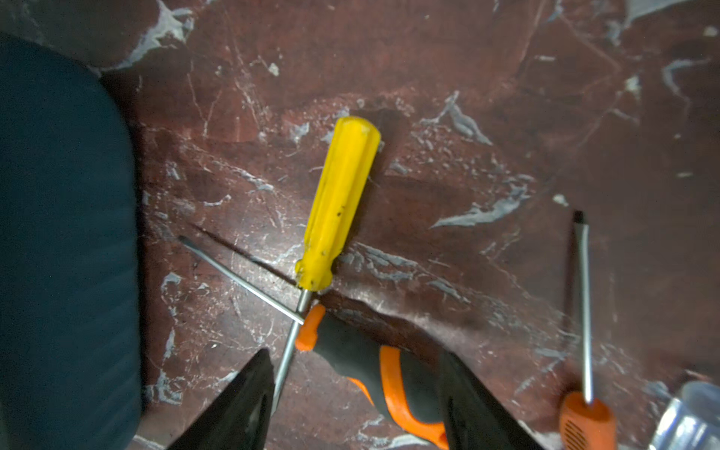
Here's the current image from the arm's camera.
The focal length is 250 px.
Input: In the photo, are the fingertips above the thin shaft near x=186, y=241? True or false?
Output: False.
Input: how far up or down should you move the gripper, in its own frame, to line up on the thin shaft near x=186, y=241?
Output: Up: 2.0 cm.
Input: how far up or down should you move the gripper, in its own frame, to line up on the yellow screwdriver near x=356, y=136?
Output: Up: 7.3 cm.
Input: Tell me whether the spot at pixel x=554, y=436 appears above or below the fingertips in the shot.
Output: Below.
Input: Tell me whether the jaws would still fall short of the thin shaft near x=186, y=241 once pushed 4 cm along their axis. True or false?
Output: True.
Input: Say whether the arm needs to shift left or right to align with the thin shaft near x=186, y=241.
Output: Left.
